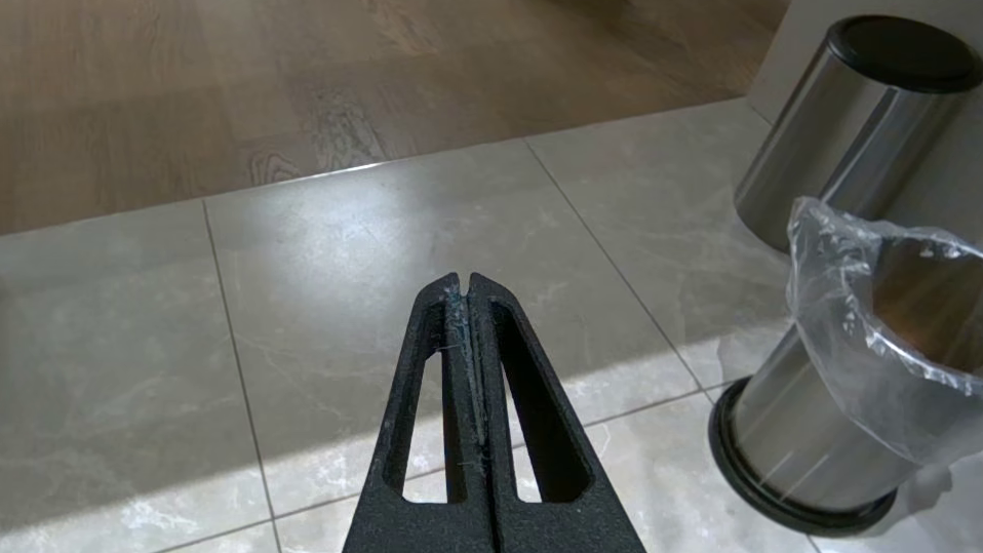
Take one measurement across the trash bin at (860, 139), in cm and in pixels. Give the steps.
True size: about 20.7 cm
Opposite edges: (795, 90), (908, 175)
Size in the image = sqrt((908 - 795)^2 + (175 - 90)^2) = 141 px
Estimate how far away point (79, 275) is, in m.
1.051
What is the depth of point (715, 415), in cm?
90.3
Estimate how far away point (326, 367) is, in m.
0.952
